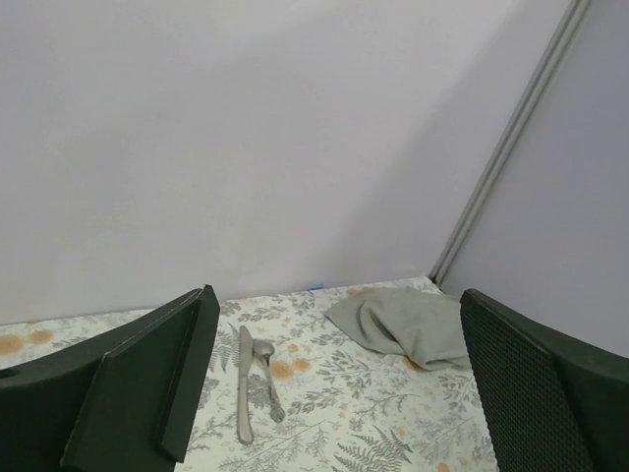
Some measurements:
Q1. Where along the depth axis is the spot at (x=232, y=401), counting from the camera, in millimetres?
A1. Looks like 619 millimetres.

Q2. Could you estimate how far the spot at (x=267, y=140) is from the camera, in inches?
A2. Around 25.7 inches.

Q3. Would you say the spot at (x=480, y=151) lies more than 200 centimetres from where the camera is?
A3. nope

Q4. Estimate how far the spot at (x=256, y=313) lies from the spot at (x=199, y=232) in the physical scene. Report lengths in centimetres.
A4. Looks like 19.4 centimetres.

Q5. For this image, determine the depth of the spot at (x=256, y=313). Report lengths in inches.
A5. Its depth is about 31.2 inches.

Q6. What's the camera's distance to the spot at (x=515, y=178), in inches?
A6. Roughly 36.4 inches from the viewpoint.

